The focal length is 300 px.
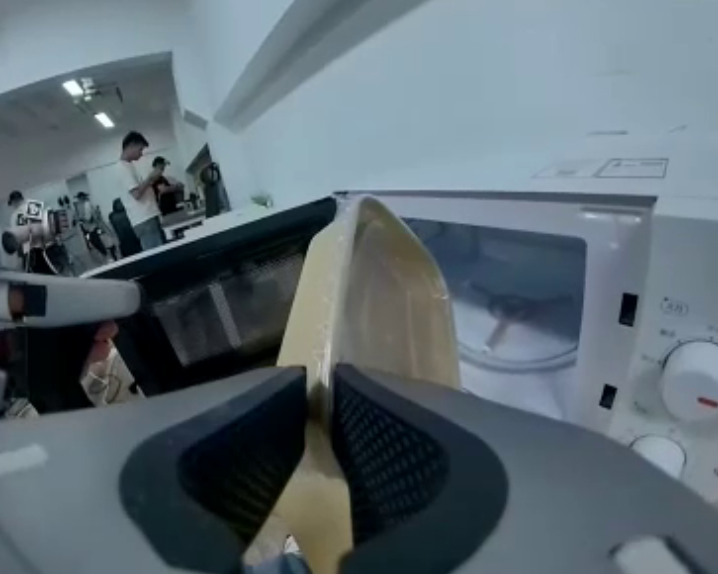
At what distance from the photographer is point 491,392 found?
31.9 centimetres

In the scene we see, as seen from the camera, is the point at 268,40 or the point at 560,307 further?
the point at 268,40

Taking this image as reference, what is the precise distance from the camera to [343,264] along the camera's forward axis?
14.0cm

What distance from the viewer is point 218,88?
57.37 inches

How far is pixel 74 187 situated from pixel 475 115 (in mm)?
5687

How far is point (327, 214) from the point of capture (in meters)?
0.387

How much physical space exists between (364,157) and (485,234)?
1.763ft

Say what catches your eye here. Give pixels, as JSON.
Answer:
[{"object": "container", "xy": [372, 289]}]

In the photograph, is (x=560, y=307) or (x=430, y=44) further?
(x=430, y=44)

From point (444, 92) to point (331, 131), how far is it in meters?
0.541

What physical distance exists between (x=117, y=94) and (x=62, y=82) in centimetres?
292.3

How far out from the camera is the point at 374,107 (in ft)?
2.519

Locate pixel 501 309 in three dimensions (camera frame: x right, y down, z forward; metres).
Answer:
(0.198, 0.036, 0.409)

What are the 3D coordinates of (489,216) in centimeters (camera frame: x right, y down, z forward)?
(10.1, -5.1, 21.8)

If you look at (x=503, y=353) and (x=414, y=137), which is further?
(x=414, y=137)

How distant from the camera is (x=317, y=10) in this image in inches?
26.09

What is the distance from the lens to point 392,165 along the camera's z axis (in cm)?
82.7

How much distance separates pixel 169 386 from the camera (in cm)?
37.7
